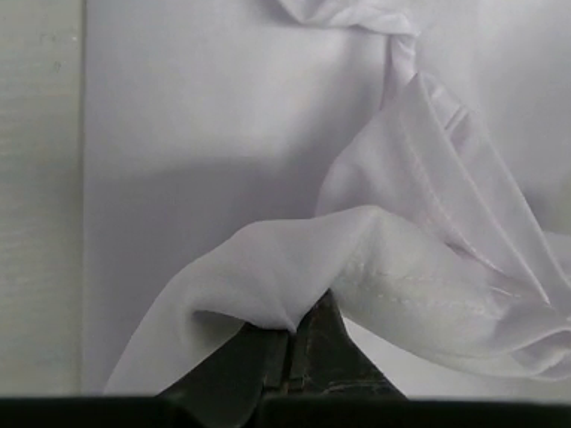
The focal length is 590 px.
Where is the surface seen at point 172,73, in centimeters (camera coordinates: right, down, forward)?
(-3.5, -4.4, 18.7)

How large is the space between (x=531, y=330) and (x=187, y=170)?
0.394ft

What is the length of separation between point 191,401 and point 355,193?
0.365ft

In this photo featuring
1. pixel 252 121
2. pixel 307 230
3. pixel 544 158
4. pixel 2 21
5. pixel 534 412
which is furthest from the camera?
pixel 544 158

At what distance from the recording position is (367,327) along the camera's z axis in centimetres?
14.3

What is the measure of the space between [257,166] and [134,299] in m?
0.065

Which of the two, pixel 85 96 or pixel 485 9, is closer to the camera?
pixel 85 96

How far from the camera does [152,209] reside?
0.203m

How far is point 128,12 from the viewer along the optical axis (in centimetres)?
17.5

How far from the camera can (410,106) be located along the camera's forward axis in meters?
0.166

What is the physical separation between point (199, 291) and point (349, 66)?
11.2 centimetres

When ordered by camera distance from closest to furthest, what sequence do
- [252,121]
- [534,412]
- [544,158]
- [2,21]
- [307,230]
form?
[534,412] → [307,230] → [2,21] → [252,121] → [544,158]

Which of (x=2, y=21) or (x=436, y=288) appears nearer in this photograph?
(x=436, y=288)

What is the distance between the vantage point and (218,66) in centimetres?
19.0

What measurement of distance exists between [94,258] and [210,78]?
0.073m

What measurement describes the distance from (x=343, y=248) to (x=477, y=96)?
0.130 metres

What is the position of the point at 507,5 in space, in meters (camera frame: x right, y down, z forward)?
(0.084, -0.079, 0.218)

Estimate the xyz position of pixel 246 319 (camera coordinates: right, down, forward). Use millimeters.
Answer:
(-8, 22, 119)

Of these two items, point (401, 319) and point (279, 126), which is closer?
point (401, 319)

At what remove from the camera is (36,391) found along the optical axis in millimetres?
217

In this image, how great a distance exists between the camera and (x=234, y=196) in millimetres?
211

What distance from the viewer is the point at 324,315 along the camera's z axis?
0.118 m

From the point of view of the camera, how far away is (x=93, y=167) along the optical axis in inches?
7.50
